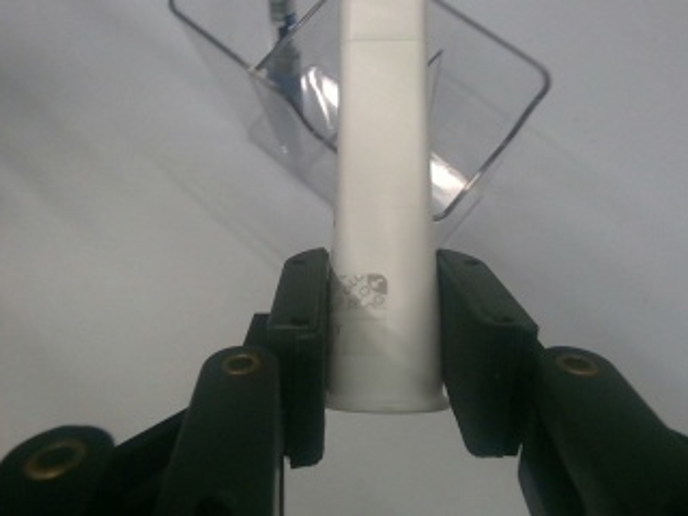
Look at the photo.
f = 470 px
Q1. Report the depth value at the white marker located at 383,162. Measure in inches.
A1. That's 3 in.

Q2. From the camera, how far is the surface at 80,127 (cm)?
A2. I'd say 28 cm.

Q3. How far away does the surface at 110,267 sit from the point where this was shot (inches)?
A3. It's 10 in away.

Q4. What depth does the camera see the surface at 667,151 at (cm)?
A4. Around 25 cm.

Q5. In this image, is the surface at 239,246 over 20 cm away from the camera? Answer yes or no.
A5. yes

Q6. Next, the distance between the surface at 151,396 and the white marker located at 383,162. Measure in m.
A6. They're about 0.21 m apart.

